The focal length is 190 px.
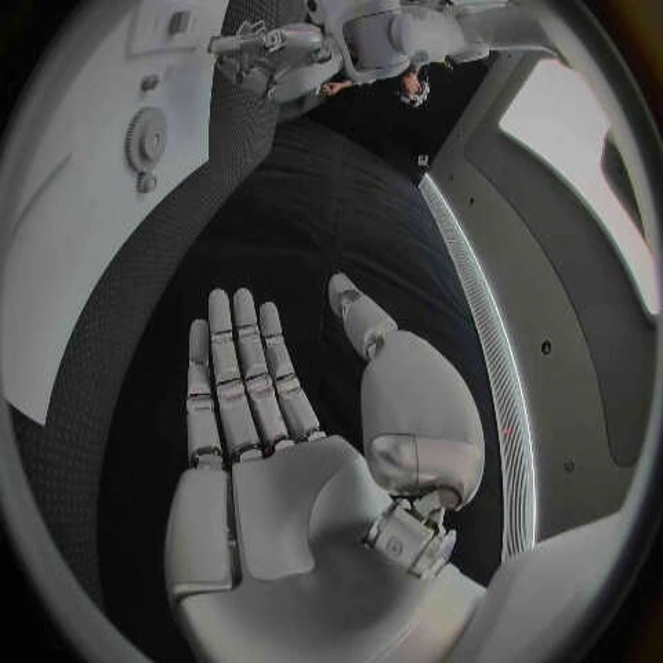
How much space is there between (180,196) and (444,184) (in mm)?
2546

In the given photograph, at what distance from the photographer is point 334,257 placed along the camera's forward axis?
1.005 metres

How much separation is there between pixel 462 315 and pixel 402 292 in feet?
2.288

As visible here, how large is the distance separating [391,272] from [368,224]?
1.166 feet

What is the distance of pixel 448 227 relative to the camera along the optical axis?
1.694 meters

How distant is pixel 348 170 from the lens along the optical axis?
4.893ft

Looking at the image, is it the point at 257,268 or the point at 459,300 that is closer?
the point at 257,268

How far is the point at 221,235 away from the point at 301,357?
640mm

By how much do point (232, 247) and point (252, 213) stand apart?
0.242 metres

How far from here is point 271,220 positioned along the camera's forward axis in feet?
3.106

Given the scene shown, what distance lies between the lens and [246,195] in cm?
96.3

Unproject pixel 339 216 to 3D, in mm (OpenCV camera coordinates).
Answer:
(89, -618, 1164)

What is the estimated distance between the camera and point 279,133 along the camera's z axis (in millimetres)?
1416

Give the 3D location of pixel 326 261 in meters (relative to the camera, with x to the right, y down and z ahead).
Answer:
(0.005, -0.296, 0.971)

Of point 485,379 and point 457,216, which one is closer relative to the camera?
point 485,379

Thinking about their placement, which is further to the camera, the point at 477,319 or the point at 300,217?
the point at 477,319

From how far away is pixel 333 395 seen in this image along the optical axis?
709mm

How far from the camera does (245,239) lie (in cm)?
84.5

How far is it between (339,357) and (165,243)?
26.65 inches

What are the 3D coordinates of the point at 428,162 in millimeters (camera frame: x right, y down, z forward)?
(1372, -1799, 1873)

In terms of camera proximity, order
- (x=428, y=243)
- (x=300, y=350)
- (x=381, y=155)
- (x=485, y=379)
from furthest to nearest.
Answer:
(x=381, y=155), (x=428, y=243), (x=485, y=379), (x=300, y=350)

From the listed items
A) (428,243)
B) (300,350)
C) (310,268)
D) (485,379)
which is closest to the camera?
(300,350)

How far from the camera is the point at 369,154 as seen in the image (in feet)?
6.259
